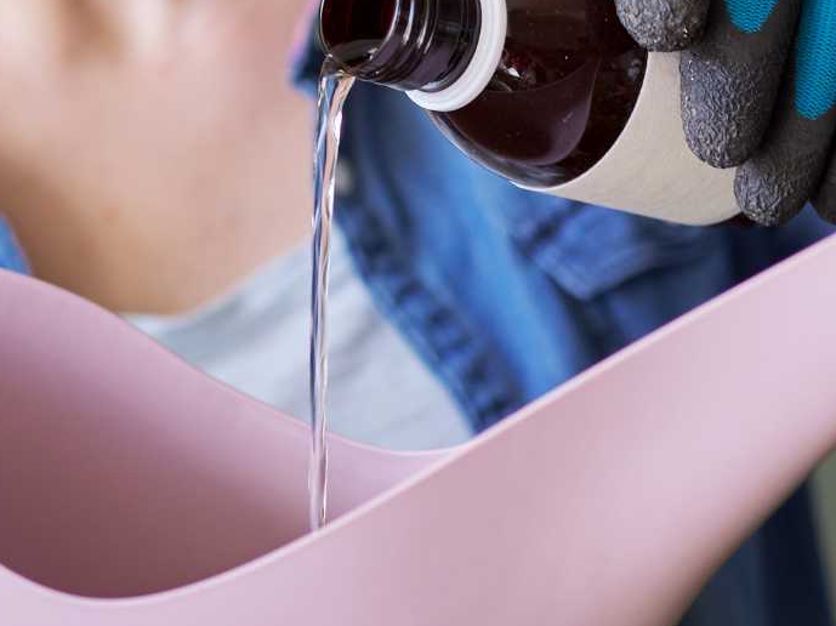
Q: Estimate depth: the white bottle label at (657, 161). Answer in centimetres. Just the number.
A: 54.6
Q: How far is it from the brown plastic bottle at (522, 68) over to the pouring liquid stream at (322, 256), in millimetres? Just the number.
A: 68
